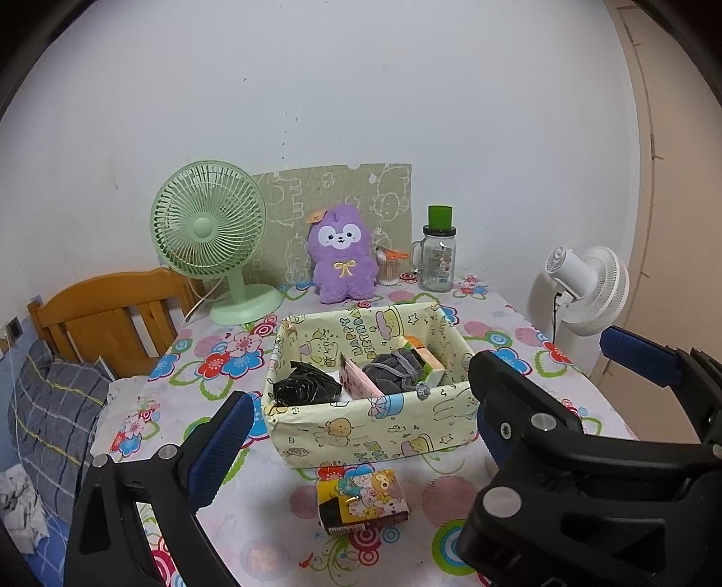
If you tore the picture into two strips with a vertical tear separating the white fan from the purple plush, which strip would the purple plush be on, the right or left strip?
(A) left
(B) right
(A) left
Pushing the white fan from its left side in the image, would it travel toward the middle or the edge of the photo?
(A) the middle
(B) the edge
(B) the edge
